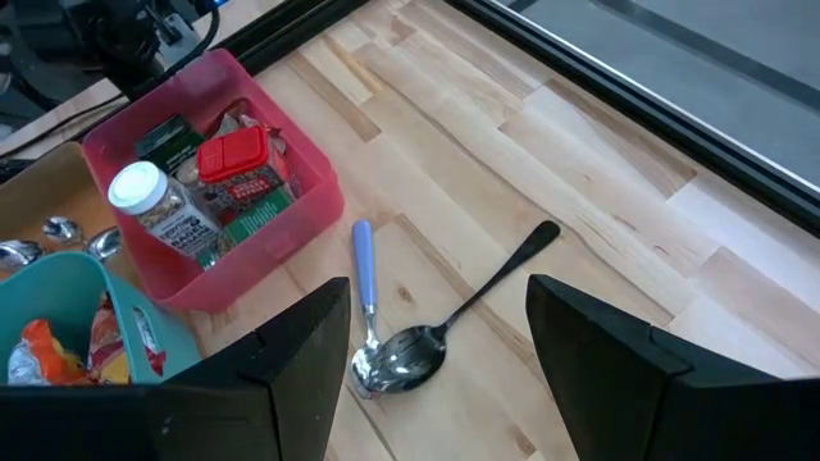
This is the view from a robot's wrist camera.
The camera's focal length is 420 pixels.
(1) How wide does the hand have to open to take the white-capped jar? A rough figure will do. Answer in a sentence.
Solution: For the white-capped jar, the width is 5 cm.
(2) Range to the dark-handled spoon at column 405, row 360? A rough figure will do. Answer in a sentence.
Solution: The dark-handled spoon at column 405, row 360 appears at a camera distance of 32 cm.
